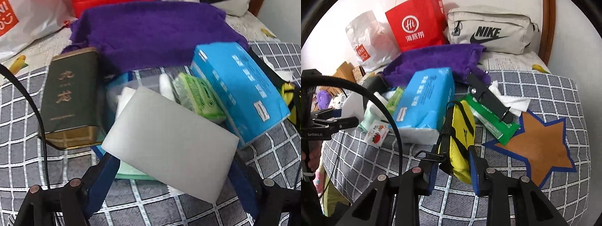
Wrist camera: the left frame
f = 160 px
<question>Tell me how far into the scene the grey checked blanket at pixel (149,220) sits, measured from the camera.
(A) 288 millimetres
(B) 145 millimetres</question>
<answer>B</answer>
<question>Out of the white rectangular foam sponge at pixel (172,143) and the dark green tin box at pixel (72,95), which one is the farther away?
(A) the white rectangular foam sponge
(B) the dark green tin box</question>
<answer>B</answer>
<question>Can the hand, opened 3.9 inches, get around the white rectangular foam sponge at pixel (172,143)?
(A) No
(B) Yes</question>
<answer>B</answer>
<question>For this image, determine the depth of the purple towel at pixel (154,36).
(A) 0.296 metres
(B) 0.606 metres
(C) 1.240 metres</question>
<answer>A</answer>
